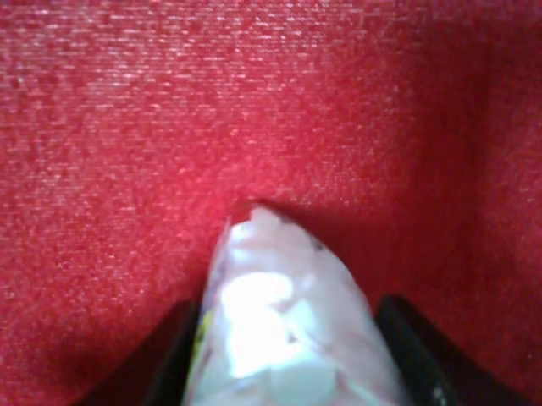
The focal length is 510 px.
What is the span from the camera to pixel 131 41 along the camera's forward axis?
11.1cm

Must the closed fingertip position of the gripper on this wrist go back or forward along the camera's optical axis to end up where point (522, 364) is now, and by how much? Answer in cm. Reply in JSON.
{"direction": "forward", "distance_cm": 2.3}

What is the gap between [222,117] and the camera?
11.7 cm

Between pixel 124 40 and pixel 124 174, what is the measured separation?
0.029 metres

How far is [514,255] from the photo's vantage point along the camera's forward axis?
0.445 ft

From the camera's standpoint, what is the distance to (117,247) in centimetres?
12.4

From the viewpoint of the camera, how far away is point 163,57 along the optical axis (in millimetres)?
112

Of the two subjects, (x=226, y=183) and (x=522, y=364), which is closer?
(x=226, y=183)

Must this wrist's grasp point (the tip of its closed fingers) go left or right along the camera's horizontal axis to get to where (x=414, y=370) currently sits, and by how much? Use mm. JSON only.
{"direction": "right", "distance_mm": 23}

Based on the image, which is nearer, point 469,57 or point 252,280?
point 252,280

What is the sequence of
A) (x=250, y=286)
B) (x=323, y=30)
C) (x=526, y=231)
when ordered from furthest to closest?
(x=526, y=231) → (x=323, y=30) → (x=250, y=286)

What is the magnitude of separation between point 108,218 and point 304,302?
0.182 feet

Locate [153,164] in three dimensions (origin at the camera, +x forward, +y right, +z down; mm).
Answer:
(119, -28, -10)

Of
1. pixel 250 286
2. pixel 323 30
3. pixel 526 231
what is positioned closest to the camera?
pixel 250 286

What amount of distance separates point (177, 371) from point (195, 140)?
5.1cm

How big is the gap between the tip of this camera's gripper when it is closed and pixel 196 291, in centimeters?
2.5

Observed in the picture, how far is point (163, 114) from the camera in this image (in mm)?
116

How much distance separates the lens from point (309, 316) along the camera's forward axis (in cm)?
8.8

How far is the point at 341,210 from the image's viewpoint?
0.417ft

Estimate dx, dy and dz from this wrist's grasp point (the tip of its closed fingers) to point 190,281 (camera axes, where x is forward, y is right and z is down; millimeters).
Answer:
(4, -25, -11)

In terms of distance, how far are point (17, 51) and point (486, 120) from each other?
0.349 feet

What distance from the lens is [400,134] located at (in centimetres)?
12.3

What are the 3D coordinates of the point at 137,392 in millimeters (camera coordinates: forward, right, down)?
(83, -22, 30)

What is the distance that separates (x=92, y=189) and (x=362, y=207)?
0.211 feet

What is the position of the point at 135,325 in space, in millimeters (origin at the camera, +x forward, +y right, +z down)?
(130, -35, 30)

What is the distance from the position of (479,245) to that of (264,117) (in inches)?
2.57

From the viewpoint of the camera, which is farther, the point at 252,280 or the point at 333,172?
the point at 333,172
